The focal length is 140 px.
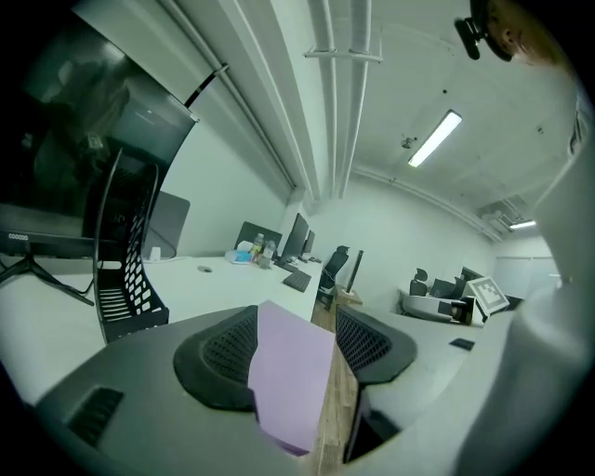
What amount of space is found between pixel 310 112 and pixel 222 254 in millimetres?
1474

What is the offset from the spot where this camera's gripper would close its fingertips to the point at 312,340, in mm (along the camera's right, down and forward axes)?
(25, 208, 195)

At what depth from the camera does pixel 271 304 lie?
41.8 centimetres

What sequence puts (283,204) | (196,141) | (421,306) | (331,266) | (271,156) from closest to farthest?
(421,306) → (196,141) → (271,156) → (283,204) → (331,266)

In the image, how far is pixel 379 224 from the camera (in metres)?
2.73

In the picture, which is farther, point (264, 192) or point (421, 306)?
point (264, 192)

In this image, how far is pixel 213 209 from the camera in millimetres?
888

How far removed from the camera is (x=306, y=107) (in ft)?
3.02

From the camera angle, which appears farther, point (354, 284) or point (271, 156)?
point (354, 284)

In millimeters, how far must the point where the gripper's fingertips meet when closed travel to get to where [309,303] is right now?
580

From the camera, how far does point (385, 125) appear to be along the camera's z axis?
5.717 feet

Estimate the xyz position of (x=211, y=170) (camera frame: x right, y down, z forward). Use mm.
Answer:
(-560, -422, 757)

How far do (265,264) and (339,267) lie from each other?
1729mm

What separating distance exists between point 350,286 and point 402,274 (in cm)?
122.5

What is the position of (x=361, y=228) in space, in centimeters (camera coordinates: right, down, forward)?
(128.5, -18.3, 279.5)

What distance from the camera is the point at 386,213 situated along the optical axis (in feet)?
8.94

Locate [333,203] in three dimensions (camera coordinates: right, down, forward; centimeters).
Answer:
(73.5, -74.3, 298.3)

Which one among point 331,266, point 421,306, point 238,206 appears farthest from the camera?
point 331,266

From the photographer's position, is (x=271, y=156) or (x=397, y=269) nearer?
(x=271, y=156)

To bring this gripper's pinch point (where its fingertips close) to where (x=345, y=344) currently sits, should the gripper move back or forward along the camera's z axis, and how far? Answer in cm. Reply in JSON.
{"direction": "back", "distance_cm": 3.2}

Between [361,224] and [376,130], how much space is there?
182.3cm

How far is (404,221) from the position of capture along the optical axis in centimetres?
262.0

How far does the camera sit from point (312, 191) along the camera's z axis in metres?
2.60

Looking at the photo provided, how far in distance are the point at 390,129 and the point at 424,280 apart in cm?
246.5

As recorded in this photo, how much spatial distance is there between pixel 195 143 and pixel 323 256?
8.799 ft

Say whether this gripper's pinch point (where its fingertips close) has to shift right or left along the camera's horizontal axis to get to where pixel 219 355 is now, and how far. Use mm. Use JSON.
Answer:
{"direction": "left", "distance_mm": 46}

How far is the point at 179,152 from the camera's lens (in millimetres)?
523
